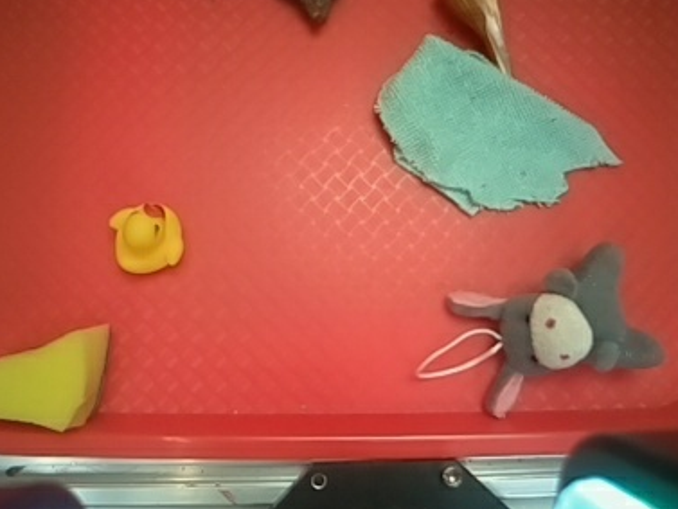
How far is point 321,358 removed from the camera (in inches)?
11.34

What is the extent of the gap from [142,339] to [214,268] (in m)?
0.049

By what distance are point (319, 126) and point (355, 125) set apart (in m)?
0.018

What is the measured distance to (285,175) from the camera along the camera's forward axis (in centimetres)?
29.9

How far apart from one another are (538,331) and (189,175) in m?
0.182

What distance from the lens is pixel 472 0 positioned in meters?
0.298

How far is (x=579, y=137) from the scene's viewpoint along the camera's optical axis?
29.9cm

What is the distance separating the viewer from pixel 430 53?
0.289 m

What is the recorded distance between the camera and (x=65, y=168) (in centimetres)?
29.8

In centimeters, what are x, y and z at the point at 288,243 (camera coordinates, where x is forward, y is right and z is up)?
(29.5, -2.5, 0.5)

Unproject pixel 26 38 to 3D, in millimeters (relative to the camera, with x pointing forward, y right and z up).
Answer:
(306, -164, 113)

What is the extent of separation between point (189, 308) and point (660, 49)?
281 millimetres

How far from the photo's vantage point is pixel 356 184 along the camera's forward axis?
0.299 meters

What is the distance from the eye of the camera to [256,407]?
0.285 m

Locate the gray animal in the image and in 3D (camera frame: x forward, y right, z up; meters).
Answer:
(562, 326), at (0.254, 0.096, -0.031)
